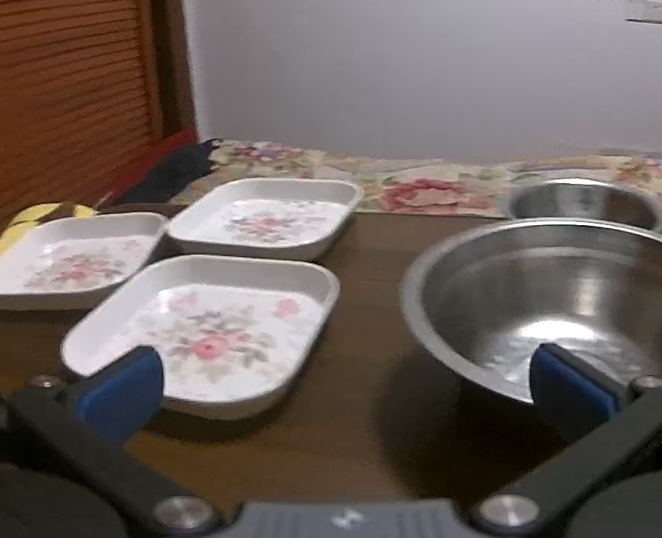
### which is deeper the surface at (633, 345) or the surface at (548, 141)
the surface at (548, 141)

### What's the depth of the surface at (416, 175) in this frame in centimeters?
about 141.1 cm

### The surface at (564, 49) is how far from the camera in centimeters?
about 192.5 cm

### Range to the large steel bowl near (577, 305) in centimeters?
about 32.6 cm

### For this image, determine the depth of the surface at (523, 251). Measure in centimeters.
about 33.5 cm

### From this vantage point, how far off is the surface at (213, 255) in centimeters?
about 44.5 cm

